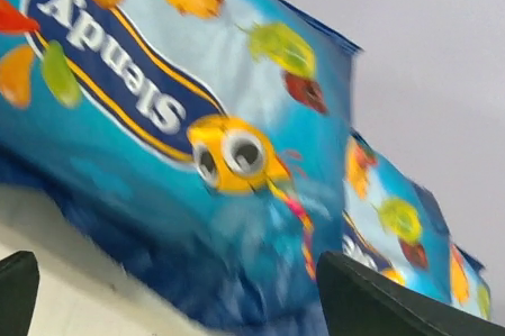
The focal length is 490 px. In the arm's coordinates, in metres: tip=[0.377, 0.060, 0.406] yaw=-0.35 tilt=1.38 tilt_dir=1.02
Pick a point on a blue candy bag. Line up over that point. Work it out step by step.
Blue candy bag: at (80, 61)
Spot straight below the gripper: (168, 259)
Offset right in the picture ≈ -0.039 m
Offset up in the picture ≈ 0.056 m
Picture right, in the arm's axes = (cos(yaw), sin(yaw)) = (cos(-0.35), sin(-0.35)) = (0.939, -0.343)
Picture up, in the arm's axes = (-sin(yaw), cos(yaw)) = (0.343, 0.939)
Move = offset right × picture right + offset up × picture up = -0.039 × (0.939, -0.343) + 0.056 × (0.343, 0.939) = (-0.017, 0.066) m
Goal = tip + move = (0.377, 0.060) + (-0.017, 0.066) = (0.360, 0.126) m
Distance to move = √((-0.017)² + 0.066²) = 0.068 m
Already lined up (within 0.02 m)? 0.068 ≥ 0.02, so no
